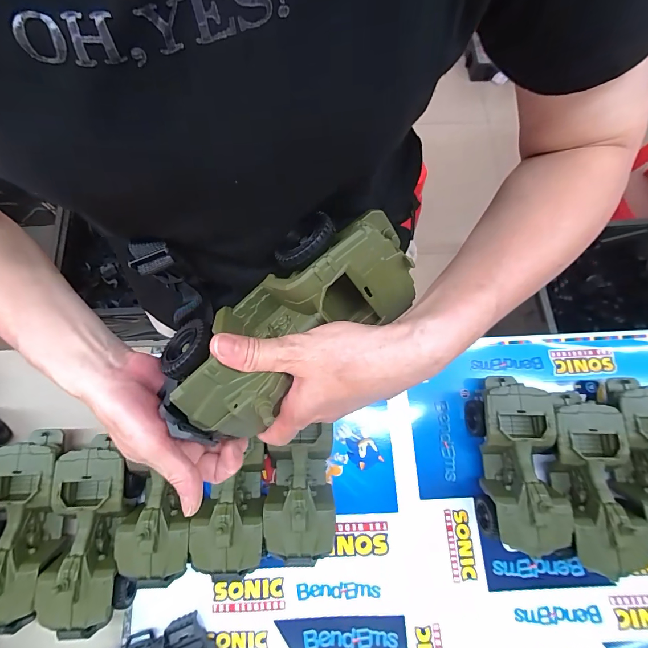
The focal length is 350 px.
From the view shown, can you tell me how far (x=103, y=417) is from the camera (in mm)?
225

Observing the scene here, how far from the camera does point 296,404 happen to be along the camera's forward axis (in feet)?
0.713

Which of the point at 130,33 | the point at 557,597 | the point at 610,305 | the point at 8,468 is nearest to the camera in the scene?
the point at 130,33

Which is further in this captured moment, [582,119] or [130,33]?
[582,119]

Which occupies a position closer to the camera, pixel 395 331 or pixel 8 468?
pixel 395 331

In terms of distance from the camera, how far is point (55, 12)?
0.112 m

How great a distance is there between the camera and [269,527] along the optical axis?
381mm

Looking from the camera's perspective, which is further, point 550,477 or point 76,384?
point 550,477

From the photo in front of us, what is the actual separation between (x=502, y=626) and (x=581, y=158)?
49.9cm

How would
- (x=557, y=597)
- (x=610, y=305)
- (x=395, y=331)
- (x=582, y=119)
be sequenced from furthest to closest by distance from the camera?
(x=610, y=305) > (x=557, y=597) > (x=582, y=119) > (x=395, y=331)

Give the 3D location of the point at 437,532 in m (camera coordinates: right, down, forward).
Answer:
(0.140, 0.260, 0.445)

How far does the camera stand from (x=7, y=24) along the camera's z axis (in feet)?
0.370

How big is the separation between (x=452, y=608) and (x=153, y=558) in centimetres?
34.8

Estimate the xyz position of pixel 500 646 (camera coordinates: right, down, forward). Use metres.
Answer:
(0.200, 0.368, 0.414)

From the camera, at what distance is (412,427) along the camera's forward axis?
0.480 metres

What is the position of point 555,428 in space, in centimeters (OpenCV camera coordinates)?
(26.8, 12.2, 41.8)

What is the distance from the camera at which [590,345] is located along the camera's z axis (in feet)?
1.698

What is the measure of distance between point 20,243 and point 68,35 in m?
0.230

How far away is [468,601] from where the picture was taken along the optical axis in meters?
0.426

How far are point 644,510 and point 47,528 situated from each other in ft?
2.247

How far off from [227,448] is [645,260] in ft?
4.345

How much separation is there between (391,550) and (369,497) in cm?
6.2

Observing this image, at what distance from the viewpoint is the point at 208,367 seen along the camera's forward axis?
208mm
